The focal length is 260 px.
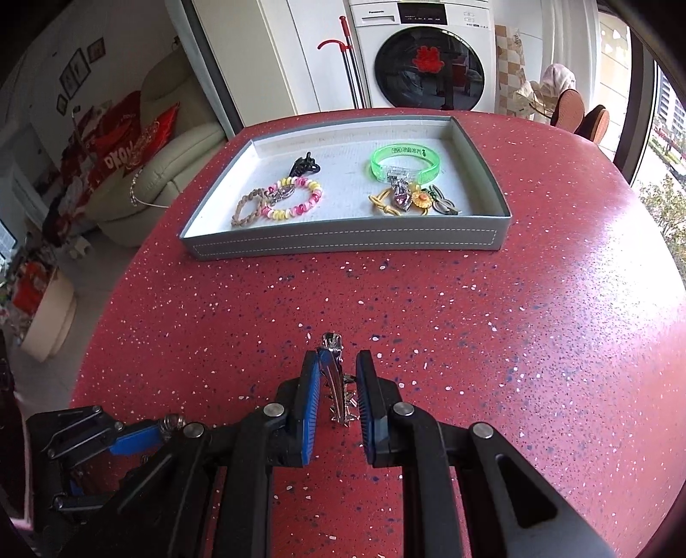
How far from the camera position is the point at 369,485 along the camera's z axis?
4.71 inches

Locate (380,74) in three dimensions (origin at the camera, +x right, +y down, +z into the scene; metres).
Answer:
(0.200, -0.976, 0.870)

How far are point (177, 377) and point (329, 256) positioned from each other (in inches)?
6.47

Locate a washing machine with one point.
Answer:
(428, 64)

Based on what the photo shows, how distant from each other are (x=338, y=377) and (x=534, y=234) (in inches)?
8.33

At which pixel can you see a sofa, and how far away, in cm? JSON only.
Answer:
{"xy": [170, 172], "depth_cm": 78.5}

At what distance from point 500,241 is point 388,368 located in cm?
13.0

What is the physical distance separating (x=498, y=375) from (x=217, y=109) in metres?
1.312

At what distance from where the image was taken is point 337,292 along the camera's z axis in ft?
0.640

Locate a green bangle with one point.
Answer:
(405, 161)

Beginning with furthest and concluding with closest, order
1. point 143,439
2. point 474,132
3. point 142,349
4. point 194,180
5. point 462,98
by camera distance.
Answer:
point 462,98 → point 194,180 → point 474,132 → point 142,349 → point 143,439

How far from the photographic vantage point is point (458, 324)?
16.1 cm

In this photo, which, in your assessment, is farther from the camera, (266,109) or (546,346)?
(266,109)

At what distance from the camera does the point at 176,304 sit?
0.227m

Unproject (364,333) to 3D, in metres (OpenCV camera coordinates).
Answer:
(0.019, 0.027, 0.173)

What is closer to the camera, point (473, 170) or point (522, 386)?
point (522, 386)

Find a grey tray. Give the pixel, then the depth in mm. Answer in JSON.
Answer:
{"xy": [343, 245], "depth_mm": 207}

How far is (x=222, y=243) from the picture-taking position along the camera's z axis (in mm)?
220

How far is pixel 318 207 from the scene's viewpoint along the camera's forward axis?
0.247 metres

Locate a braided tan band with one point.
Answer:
(245,210)

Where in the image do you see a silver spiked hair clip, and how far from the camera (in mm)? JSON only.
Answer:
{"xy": [339, 390], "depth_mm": 124}

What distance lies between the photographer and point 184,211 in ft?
1.103

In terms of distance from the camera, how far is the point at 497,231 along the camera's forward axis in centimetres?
16.5
